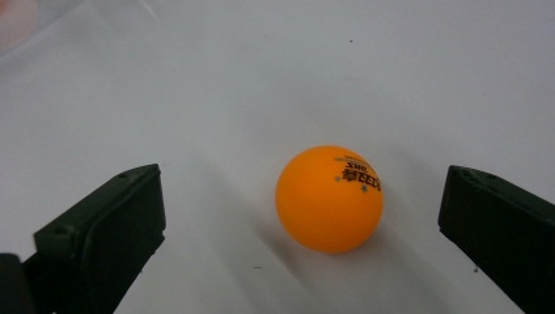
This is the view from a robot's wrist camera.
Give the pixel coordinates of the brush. can't see any brush
At which pixel can you see the white table, and how far away, in cm? (275, 79), 15.6 cm
How wide is the orange ball, for grasping purposes? 3.8 cm
